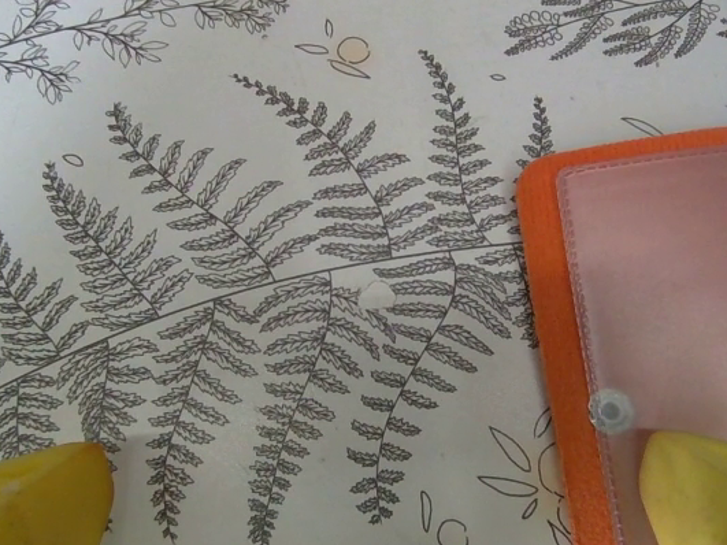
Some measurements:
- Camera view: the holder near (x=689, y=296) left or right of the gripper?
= right
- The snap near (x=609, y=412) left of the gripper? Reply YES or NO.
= NO.
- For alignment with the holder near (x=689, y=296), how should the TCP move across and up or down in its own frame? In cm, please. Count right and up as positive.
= 6.3, 2.1
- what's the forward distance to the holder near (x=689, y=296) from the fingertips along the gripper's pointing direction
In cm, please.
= 2.3
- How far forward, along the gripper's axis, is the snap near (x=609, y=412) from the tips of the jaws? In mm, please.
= 9
